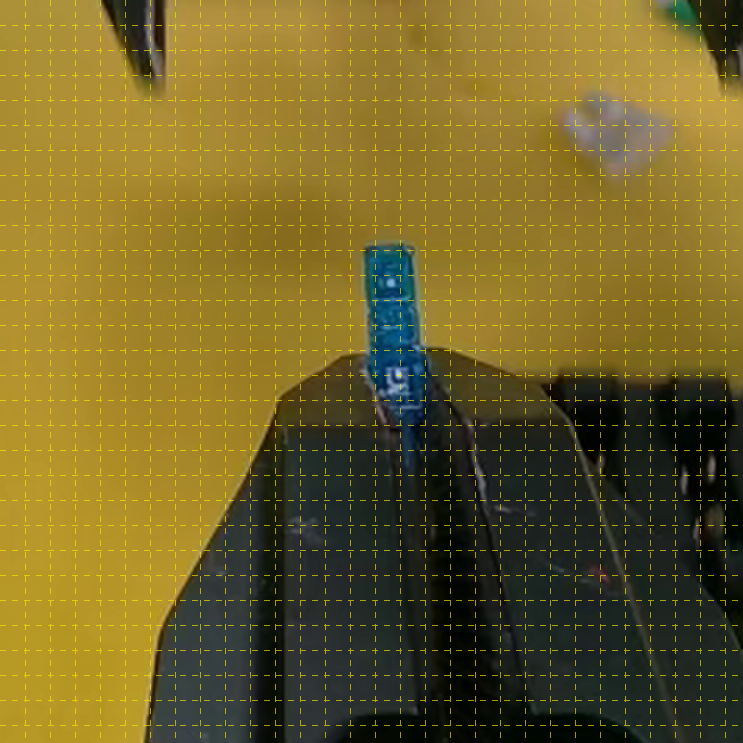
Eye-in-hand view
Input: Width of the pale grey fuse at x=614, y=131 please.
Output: 1.9 cm wide.
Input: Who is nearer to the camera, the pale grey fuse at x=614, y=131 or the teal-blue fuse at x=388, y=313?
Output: It looks like the teal-blue fuse is nearer.
